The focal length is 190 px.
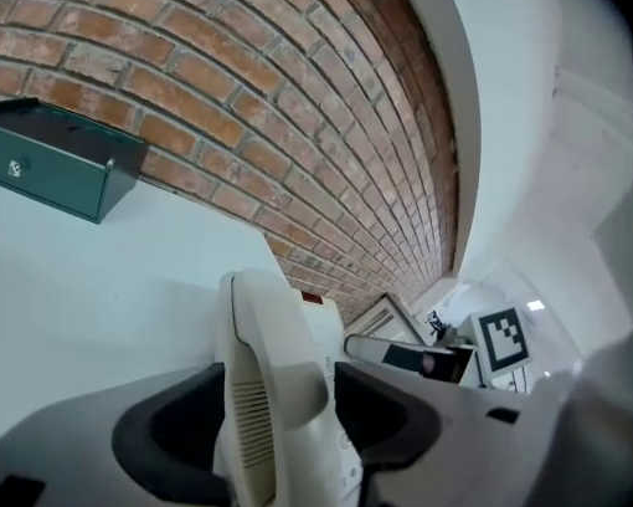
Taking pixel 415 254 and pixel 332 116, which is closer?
pixel 332 116

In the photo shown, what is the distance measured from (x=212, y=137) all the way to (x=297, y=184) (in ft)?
0.72

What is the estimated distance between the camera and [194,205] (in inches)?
13.14

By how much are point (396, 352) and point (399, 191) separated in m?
0.66

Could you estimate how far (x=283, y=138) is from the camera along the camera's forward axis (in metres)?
0.36

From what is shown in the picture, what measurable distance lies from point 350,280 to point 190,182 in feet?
2.68

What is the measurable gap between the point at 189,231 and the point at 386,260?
95.9cm

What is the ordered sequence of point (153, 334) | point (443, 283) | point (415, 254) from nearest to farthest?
point (153, 334) < point (415, 254) < point (443, 283)

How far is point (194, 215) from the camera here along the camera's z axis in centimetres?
31.0

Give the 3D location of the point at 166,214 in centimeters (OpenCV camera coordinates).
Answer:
(-24.4, -7.2, 25.1)

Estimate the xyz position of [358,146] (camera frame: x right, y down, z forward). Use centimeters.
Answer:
(11.5, -28.3, 47.0)

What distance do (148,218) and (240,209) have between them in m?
0.22

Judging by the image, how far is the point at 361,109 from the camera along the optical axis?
0.41m

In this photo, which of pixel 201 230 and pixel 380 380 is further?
pixel 201 230

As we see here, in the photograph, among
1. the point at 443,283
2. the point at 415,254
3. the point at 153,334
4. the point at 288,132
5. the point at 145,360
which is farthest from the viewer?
the point at 443,283

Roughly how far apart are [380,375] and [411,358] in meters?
0.12

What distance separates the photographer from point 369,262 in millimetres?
928

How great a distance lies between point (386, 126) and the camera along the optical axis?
47.0cm

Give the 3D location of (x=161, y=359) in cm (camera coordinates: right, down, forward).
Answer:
(-12.9, 8.9, 11.0)

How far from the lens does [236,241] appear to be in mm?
358

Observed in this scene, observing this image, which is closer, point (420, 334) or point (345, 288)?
point (345, 288)

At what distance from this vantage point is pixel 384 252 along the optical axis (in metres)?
0.94

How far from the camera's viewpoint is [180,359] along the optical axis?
12.4 cm
